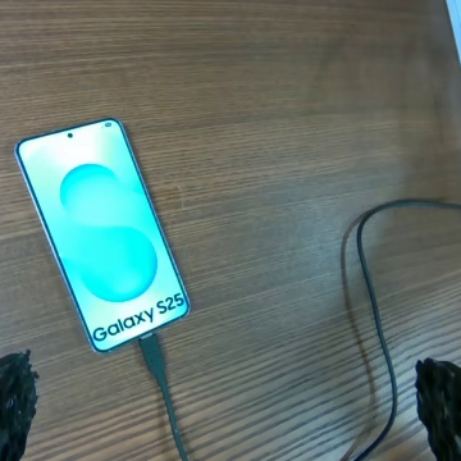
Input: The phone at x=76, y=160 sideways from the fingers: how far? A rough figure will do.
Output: Left by 10 centimetres.
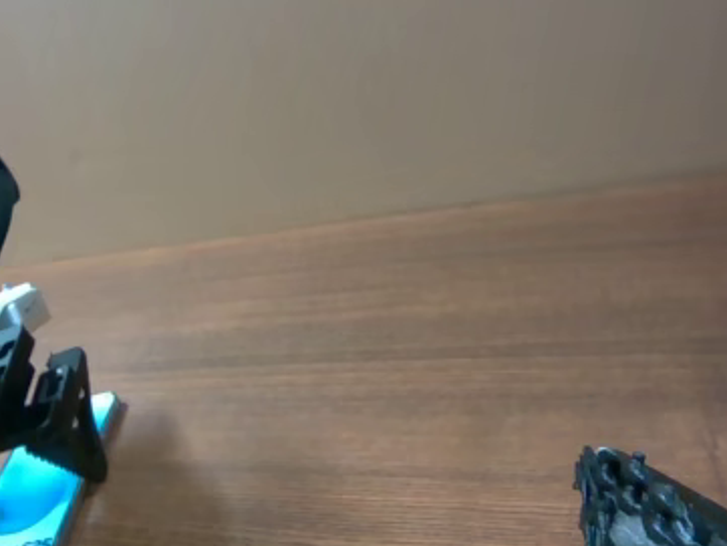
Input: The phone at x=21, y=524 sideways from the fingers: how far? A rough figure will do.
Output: Left by 15 centimetres.
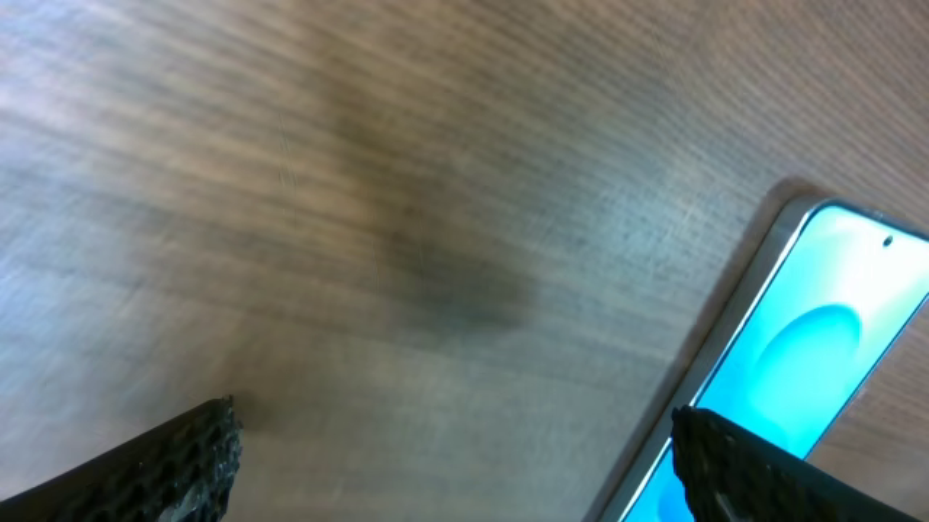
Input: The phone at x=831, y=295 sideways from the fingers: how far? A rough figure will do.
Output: Right by 11 centimetres.
